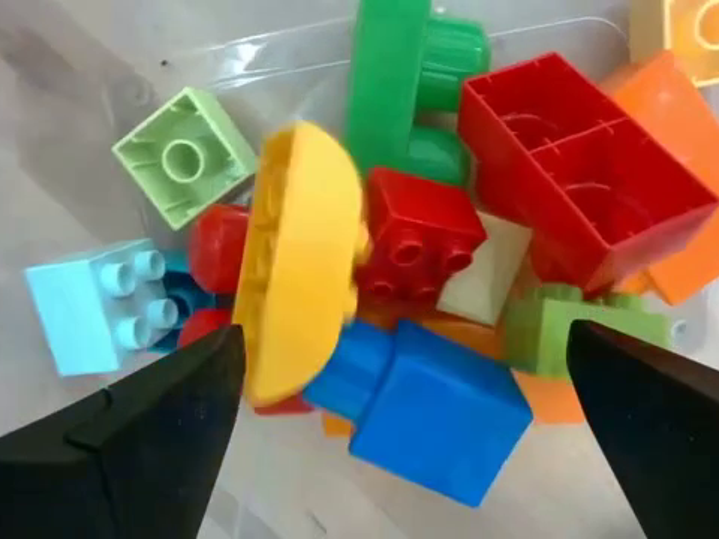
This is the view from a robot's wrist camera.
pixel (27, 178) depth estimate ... 18.4 cm
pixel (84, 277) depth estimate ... 13.1 cm
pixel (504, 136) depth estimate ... 12.2 cm
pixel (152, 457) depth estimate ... 6.9 cm
